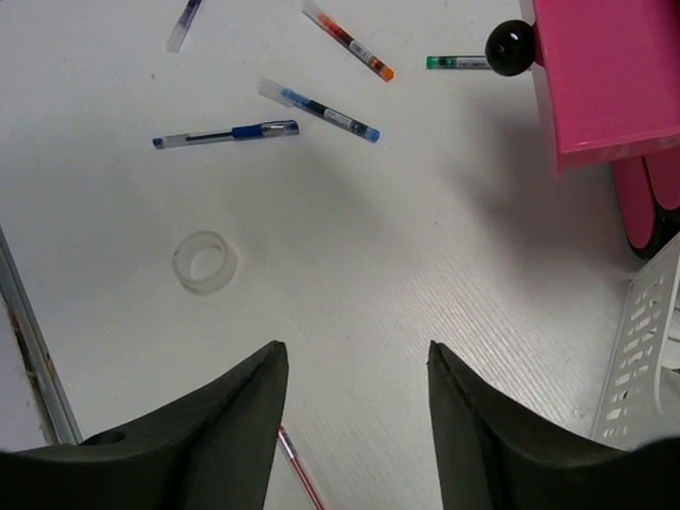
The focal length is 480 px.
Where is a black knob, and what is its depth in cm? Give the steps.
Position in the image: (511, 48)
Edges: (486, 47), (535, 47)
Span in pixels = 535 - 486 = 49 px
Real span ~ 2.9 cm
Depth = focal length * real span / span in pixels = 480 * 2.9 / 49 = 28.4 cm
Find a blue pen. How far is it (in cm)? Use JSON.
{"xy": [280, 127], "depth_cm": 45.7}
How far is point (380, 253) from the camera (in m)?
0.406
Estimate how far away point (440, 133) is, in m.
0.435
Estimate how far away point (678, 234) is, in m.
0.291
